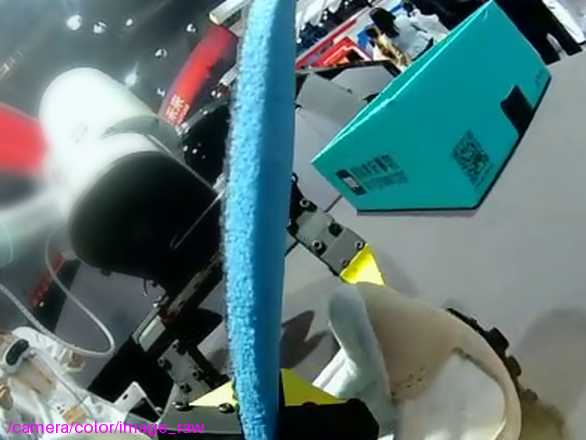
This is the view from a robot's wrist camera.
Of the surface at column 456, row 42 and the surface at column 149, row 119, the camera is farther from the surface at column 456, row 42.
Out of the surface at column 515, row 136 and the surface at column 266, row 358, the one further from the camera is the surface at column 515, row 136.
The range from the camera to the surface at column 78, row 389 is 969mm.
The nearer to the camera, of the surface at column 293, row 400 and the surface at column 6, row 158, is the surface at column 293, row 400.
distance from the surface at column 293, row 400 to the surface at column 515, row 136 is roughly 377mm
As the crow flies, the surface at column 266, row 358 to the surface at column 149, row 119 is 196mm.
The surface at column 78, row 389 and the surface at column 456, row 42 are 1569mm apart.
